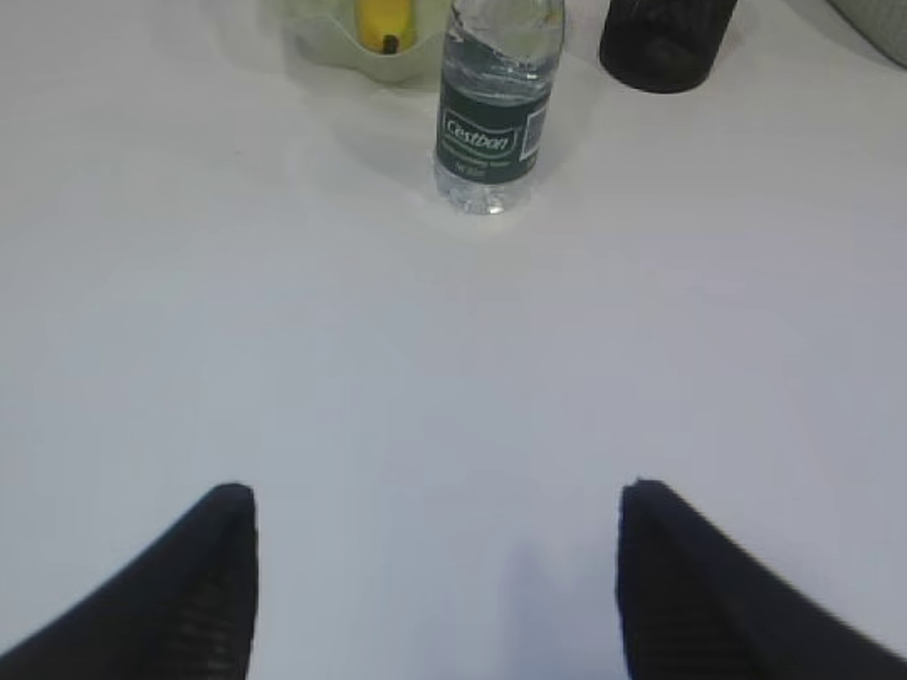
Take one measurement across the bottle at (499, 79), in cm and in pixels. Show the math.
Real span ≈ 5.8 cm
Edge pixels: (440, 74), (552, 84)
Apparent span = √((552 - 440)² + (84 - 74)²) = 112 px
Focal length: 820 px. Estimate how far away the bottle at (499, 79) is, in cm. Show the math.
Distance from the camera = focal length · real span / apparent span = 820 · 5.8 / 112 = 42.5 cm
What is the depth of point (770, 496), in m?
0.379
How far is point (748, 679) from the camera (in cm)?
7.7
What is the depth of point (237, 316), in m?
0.426
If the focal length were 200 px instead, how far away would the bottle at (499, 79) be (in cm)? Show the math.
Distance from the camera = focal length · real span / apparent span = 200 · 5.8 / 112 = 10.4 cm
